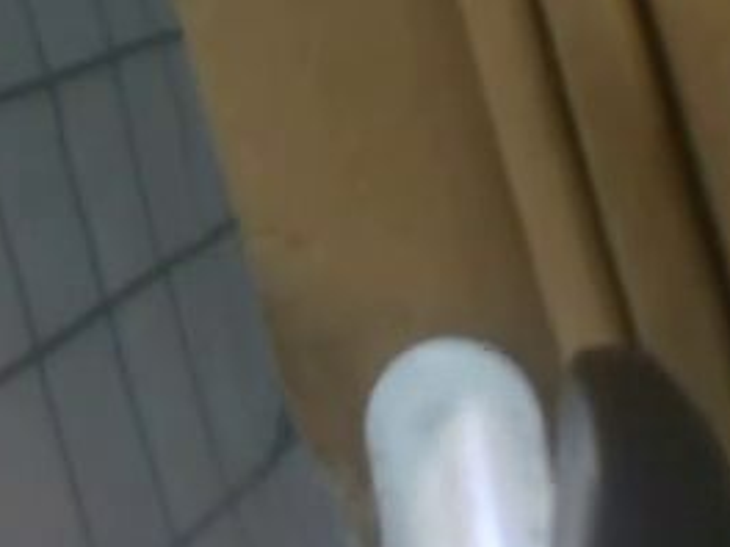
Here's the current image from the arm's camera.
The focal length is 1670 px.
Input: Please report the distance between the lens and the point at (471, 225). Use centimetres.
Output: Somewhere near 15.0cm.
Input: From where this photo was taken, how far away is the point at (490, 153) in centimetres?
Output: 14.8cm, roughly.
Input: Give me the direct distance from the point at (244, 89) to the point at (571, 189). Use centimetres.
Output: 3.3cm
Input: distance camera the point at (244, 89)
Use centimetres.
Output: Depth: 15.8cm.
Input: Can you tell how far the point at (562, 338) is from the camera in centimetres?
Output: I'd estimate 14.8cm.
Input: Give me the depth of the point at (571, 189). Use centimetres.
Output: It's 14.5cm away.
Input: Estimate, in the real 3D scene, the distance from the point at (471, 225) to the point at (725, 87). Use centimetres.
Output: Approximately 2.6cm.
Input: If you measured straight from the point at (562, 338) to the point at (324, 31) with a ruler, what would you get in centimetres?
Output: I get 3.5cm.
